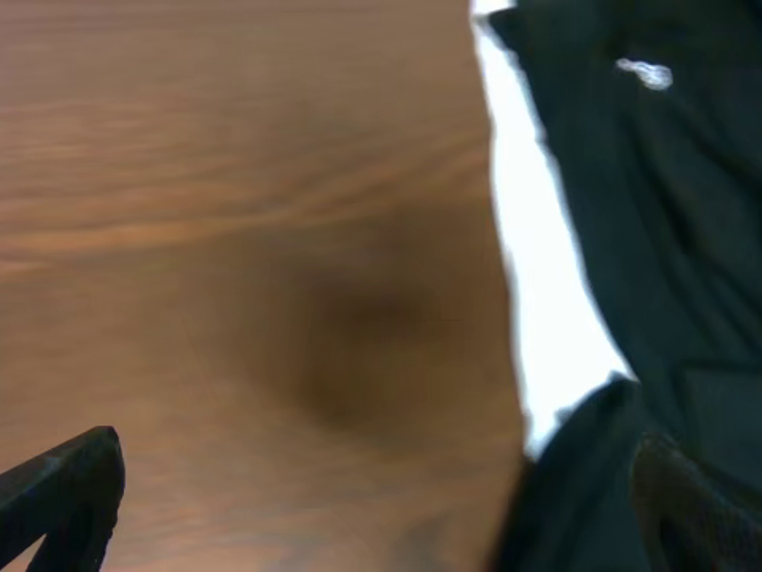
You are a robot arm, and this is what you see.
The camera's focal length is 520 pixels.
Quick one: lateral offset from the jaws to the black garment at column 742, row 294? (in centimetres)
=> 22.0 to the right
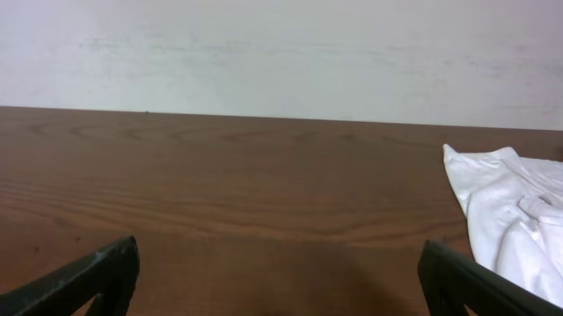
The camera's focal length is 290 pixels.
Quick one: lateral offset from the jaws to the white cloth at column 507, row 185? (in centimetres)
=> 31.5 to the right
